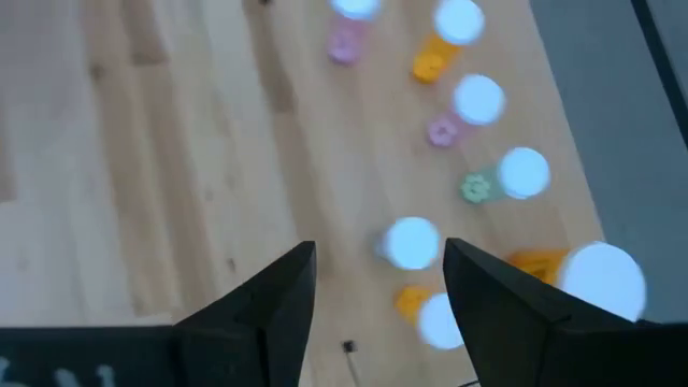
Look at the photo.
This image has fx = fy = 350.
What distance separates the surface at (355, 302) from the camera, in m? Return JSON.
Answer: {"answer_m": 0.222}
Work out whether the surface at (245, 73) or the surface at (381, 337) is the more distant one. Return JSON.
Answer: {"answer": "surface at (245, 73)"}
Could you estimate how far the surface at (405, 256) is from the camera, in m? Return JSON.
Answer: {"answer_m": 0.174}
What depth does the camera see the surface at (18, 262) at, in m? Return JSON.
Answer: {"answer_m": 0.337}
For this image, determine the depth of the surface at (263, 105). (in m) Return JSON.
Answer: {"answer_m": 0.387}
